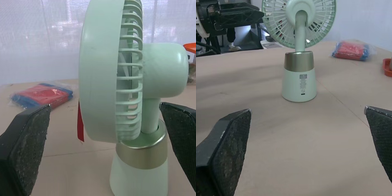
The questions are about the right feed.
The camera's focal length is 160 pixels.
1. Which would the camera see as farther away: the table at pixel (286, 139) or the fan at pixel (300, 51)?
The fan.
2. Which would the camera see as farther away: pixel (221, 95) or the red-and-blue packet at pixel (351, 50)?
The red-and-blue packet at pixel (351, 50).
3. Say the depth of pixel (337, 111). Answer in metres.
About 0.318 m.
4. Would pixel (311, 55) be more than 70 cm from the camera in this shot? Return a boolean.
False
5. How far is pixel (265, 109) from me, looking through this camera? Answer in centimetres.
About 32.5 cm.
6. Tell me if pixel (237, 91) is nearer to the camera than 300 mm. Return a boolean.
False
